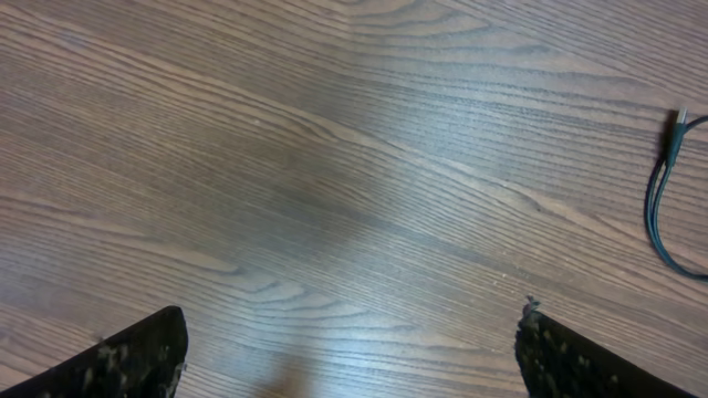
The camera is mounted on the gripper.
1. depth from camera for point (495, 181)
About 33.0 centimeters.
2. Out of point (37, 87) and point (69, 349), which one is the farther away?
Point (69, 349) is more distant.
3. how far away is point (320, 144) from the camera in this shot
Looks like 32.8 centimeters.
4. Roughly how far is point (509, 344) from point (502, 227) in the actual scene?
12.3 centimeters
